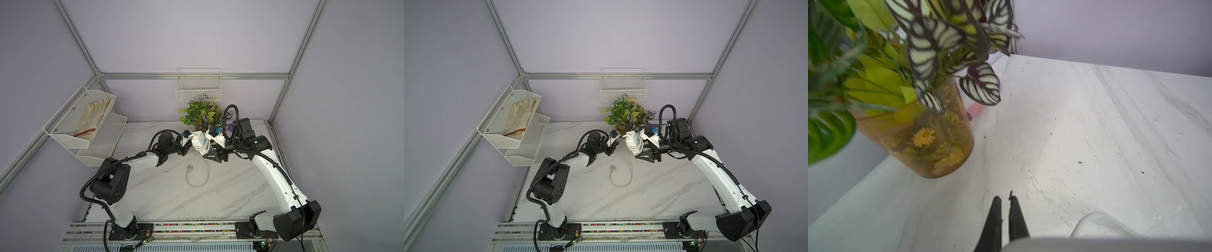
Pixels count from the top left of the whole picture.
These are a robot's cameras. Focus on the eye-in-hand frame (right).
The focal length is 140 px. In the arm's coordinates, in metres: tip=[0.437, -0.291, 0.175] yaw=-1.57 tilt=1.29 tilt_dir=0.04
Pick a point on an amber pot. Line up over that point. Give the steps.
Amber pot: at (930, 139)
Where the gripper would land: (1022, 246)
Gap right in the image ~ -0.124 m
Gap up in the image ~ 0.108 m
Image right, in the arm's axes = (cos(yaw), sin(yaw)) = (cos(-1.57), sin(-1.57)) = (0.001, -1.000)
Image up, in the arm's axes = (-sin(yaw), cos(yaw)) = (1.000, 0.001)
Move = gap right * image right + gap up * image up = -0.124 * (0.001, -1.000) + 0.108 * (1.000, 0.001) = (0.108, 0.124) m
Goal = tip + move = (0.437, -0.291) + (0.108, 0.124) = (0.545, -0.167) m
Distance to move = sqrt(0.108**2 + 0.124**2) = 0.164 m
Lined up before moving (within 0.02 m)? 0.164 >= 0.02, so no
